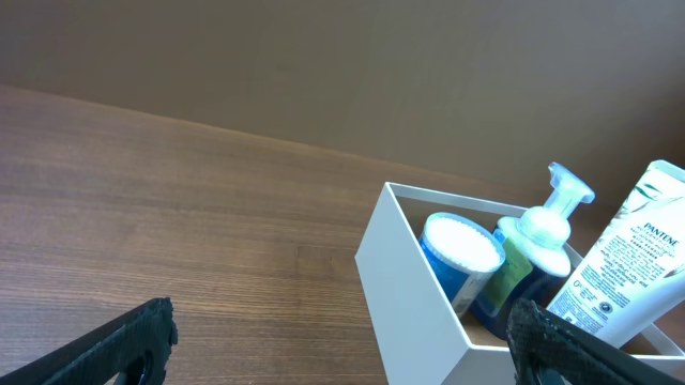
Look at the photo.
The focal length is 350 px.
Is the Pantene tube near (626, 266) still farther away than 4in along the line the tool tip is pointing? yep
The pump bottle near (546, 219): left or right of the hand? Right, that's it.
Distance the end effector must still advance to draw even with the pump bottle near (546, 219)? 20.2cm or so.
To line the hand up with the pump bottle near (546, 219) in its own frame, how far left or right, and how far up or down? The in-plane displacement from the gripper axis to the pump bottle near (546, 219) amounts to 18.6cm to the right and 8.8cm down.
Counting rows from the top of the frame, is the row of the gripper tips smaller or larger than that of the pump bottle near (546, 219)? The row number is larger for the gripper tips.
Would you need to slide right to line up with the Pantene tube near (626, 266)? yep
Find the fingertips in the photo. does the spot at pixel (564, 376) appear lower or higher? The spot at pixel (564, 376) is lower in the photo.
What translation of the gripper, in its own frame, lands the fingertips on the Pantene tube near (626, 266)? It's 20.3cm to the right, 8.2cm down and 12.7cm forward in the gripper's frame.
